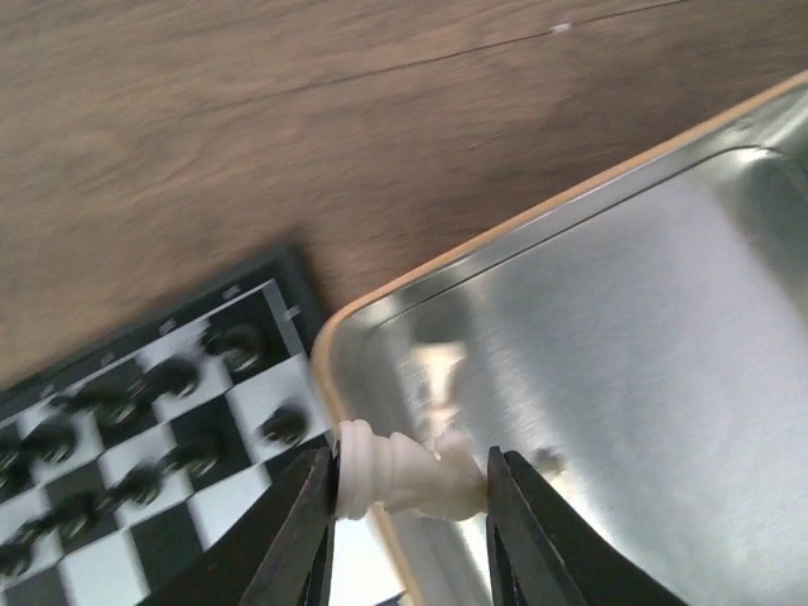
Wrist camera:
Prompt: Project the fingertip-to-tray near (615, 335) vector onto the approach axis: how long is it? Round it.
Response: Looks like 9 cm.

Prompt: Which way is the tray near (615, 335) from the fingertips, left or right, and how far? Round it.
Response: Should be 8 cm right.

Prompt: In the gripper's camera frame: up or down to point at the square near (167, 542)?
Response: That's a move down.

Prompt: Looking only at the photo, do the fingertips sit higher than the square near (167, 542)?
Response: Yes.

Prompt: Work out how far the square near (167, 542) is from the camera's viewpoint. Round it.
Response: Close to 19 cm.

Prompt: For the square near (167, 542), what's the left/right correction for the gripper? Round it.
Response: Looks like 10 cm left.

